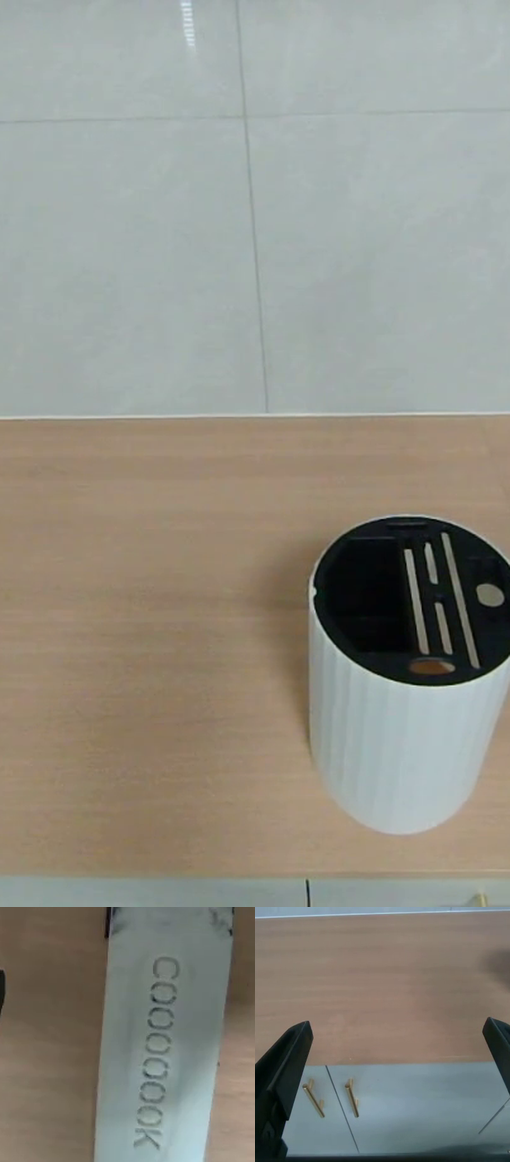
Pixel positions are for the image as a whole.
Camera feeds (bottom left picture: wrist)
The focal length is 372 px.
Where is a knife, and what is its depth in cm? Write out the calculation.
Position in the image: (171, 1079)
Edges: (106, 979), (226, 986)
Size in the image = √((226 - 106)² + (986 - 979)²) = 120 px
Real size ≈ 4.6 cm
Distance = focal length × real size / size in the image = 372 × 4.6 / 120 = 14.3 cm
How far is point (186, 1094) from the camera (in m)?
0.14
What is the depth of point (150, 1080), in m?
0.14
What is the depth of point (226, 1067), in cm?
15.5
